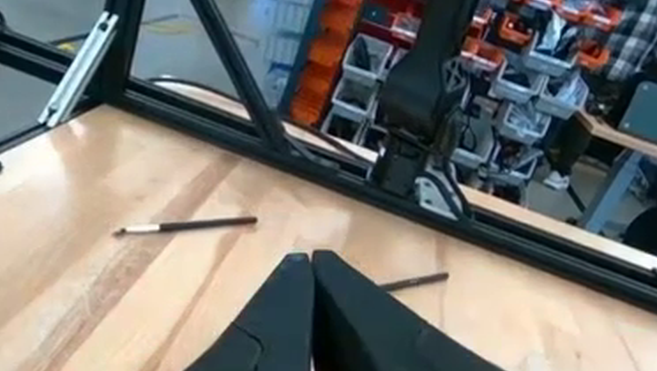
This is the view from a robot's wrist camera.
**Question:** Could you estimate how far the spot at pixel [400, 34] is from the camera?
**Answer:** 2.331 m.

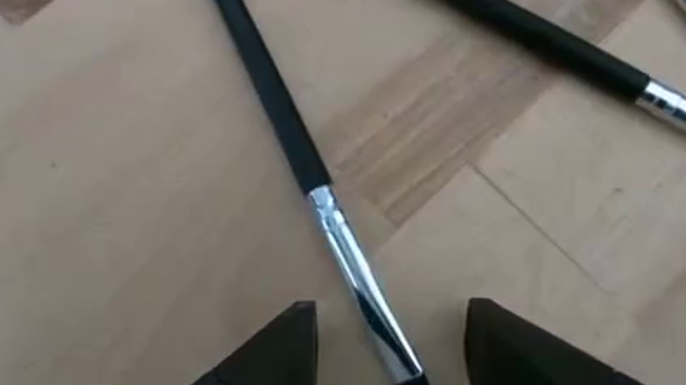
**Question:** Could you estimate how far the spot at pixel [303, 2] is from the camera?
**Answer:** 0.130 m.

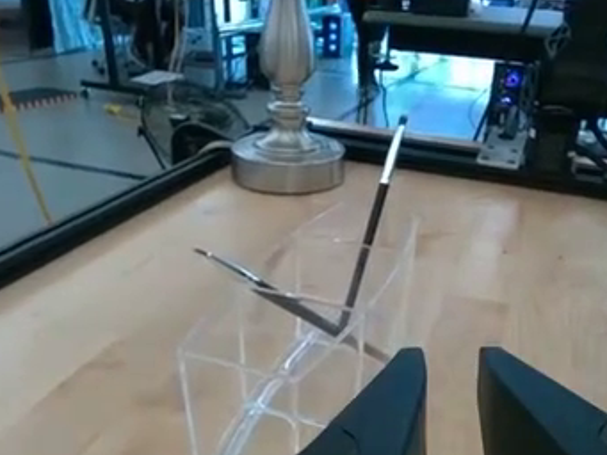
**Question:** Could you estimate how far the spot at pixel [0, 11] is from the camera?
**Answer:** 5.388 m.

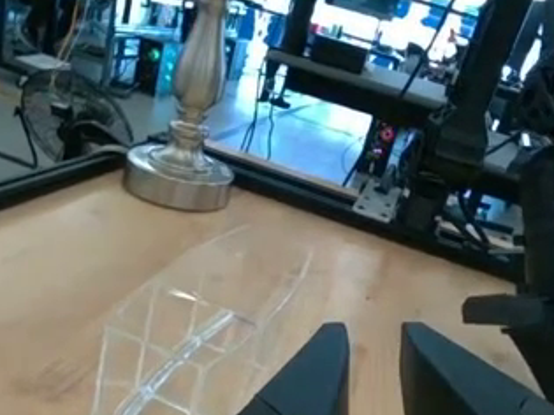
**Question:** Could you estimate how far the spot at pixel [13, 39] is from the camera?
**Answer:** 4.408 m.

